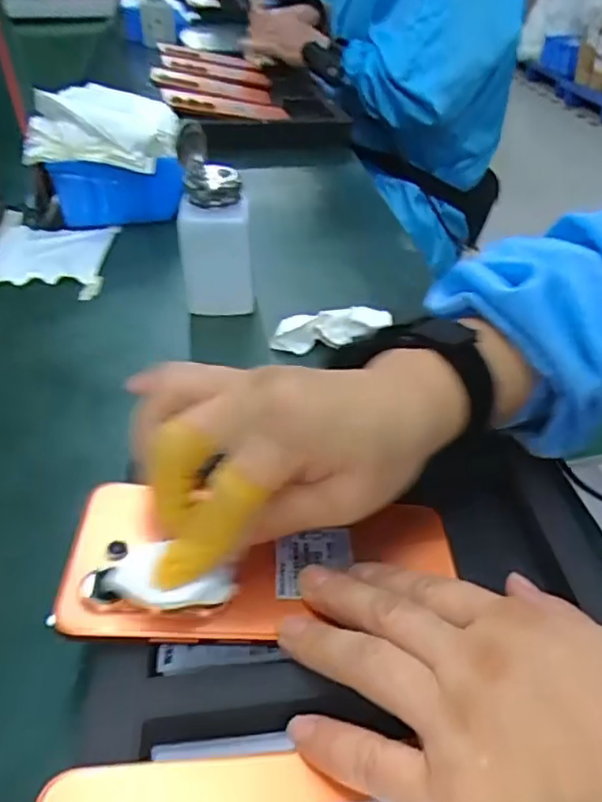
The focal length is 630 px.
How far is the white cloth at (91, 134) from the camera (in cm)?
57.9
